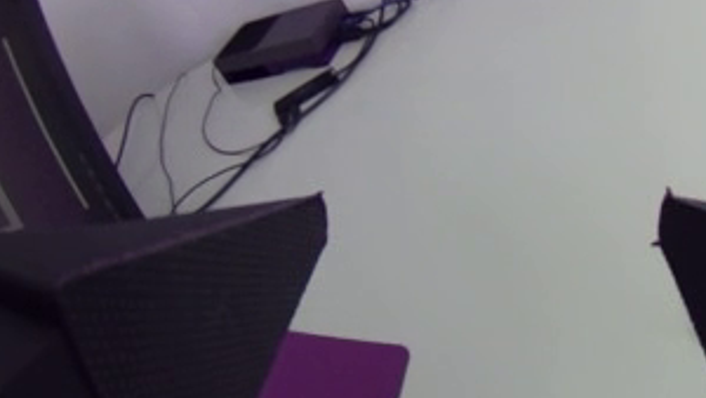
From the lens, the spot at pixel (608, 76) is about 19.4 in away.
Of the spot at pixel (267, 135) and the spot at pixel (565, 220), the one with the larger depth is the spot at pixel (267, 135).
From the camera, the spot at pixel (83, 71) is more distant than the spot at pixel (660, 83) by 40.5 in.
